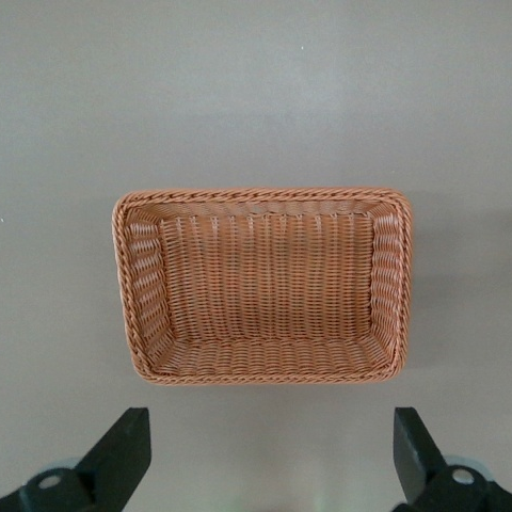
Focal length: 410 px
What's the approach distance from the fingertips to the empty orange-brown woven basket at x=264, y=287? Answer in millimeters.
385 mm
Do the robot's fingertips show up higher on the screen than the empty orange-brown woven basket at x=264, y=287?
no
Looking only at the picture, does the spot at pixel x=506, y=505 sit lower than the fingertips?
yes
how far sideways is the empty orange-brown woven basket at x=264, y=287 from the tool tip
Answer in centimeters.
left by 3.6 cm
